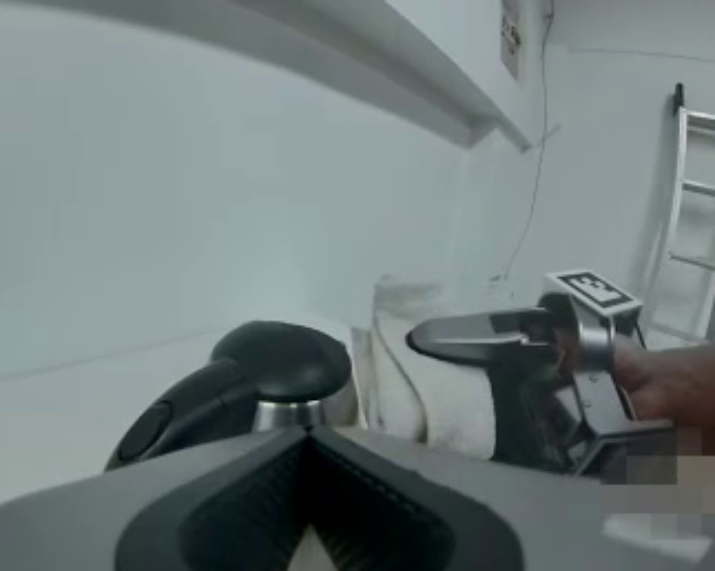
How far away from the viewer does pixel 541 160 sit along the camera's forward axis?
1791mm

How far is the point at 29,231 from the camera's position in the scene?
33.5cm

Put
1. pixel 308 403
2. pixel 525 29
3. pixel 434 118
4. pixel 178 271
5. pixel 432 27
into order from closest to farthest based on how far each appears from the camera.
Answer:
pixel 308 403 → pixel 178 271 → pixel 432 27 → pixel 434 118 → pixel 525 29

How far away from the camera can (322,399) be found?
185 mm

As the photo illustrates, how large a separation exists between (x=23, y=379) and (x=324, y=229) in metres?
0.692

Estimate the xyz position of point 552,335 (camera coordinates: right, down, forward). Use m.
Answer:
(0.143, 0.037, 0.231)

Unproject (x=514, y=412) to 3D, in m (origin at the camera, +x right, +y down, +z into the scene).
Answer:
(0.113, 0.091, 0.225)

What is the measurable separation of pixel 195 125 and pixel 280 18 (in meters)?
0.287

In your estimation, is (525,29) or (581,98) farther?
(581,98)

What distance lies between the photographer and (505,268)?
1994mm

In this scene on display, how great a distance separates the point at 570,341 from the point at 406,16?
717mm

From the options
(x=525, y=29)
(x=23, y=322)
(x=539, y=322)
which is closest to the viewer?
(x=539, y=322)

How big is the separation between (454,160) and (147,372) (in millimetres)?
1292

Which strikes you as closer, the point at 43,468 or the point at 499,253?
the point at 43,468

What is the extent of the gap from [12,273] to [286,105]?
57.5cm

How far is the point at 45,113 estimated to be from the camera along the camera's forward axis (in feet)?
0.995

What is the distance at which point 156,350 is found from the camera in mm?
538

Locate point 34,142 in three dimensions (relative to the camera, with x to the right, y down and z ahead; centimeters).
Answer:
(-43.0, -19.3, 30.5)

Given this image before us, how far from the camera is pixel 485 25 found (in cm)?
92.8

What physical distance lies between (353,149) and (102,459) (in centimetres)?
80.8

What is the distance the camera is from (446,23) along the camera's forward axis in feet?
2.376

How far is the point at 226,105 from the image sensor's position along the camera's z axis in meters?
0.518
